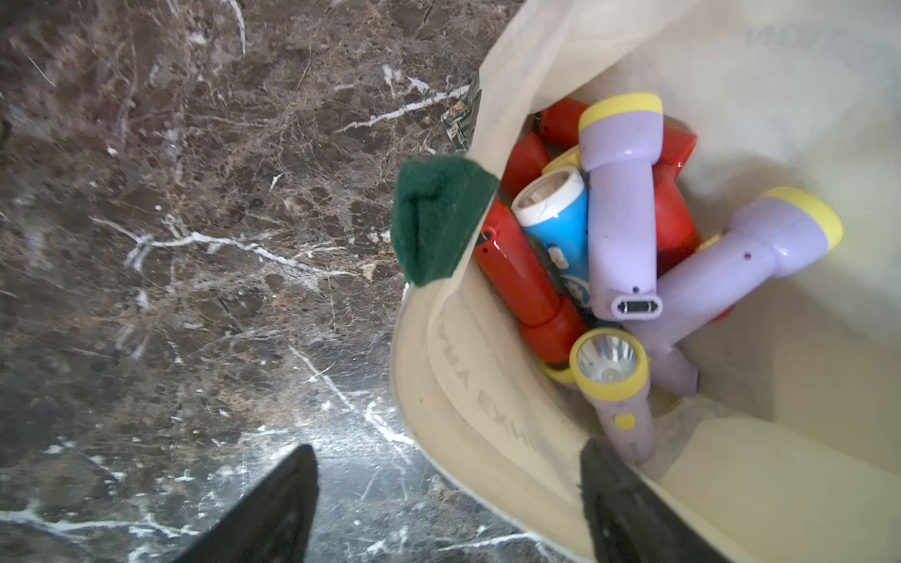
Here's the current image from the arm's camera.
[INFO] the bag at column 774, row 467 left/right of gripper: right
[INFO] gap fingertips the blue flashlight: 15.3 centimeters
[INFO] the bag vertical offset from gripper line, end-effector frame: 9.4 centimeters down
